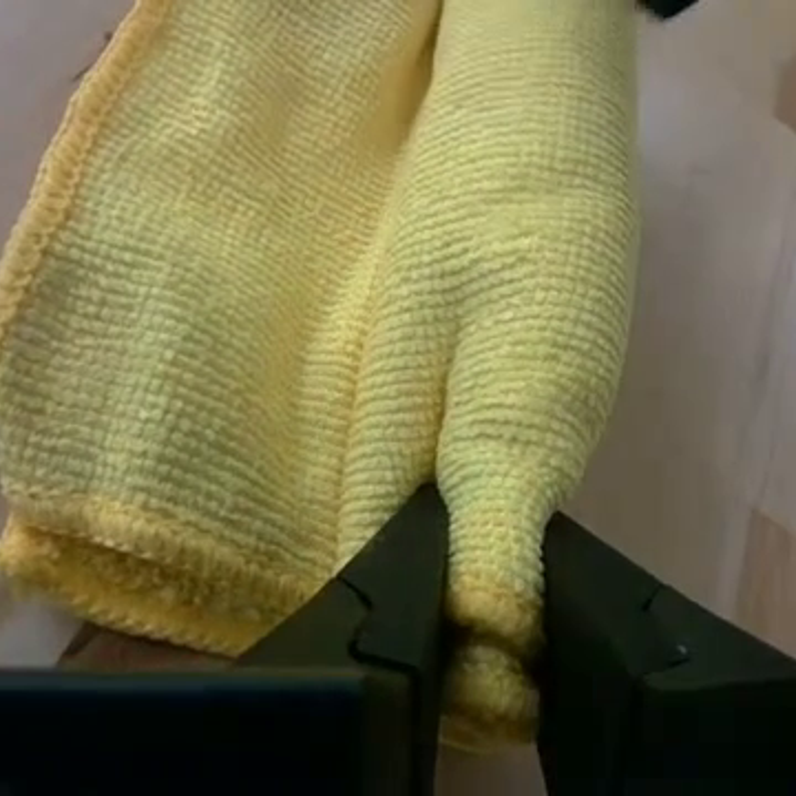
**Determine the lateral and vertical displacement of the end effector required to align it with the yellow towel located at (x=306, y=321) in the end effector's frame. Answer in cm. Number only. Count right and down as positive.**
-2.9, -2.8

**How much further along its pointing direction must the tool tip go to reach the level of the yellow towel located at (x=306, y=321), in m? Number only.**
0.020

